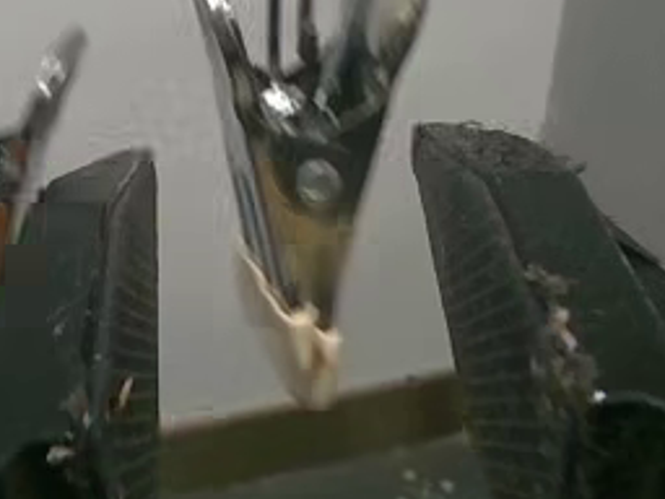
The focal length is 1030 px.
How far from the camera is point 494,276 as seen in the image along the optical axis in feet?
0.27

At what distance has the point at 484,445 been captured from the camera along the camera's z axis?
0.287ft

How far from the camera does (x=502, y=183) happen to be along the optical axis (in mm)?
86

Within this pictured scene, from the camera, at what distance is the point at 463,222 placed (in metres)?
0.09

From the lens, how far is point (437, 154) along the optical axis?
96mm

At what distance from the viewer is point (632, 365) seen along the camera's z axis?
0.235 feet

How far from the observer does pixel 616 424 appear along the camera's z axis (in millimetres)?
70
